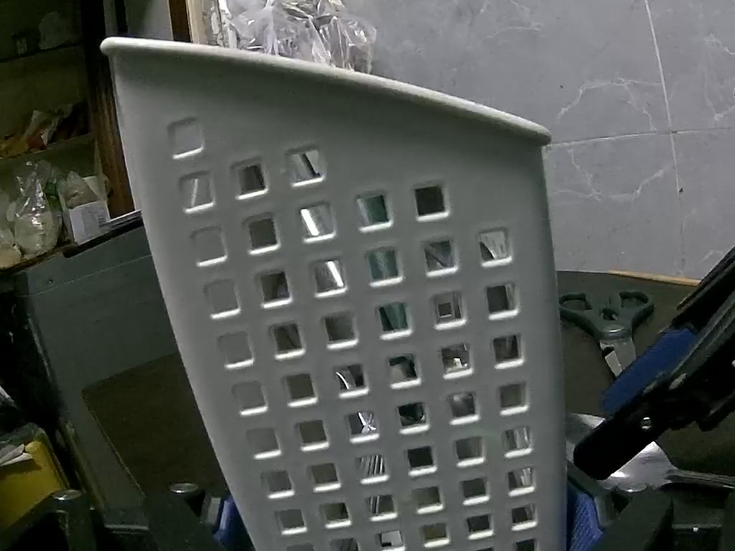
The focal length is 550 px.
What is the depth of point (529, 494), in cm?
9.8
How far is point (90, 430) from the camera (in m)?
1.013
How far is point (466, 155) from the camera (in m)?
0.080
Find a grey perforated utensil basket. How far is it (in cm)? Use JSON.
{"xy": [348, 234], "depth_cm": 8.3}
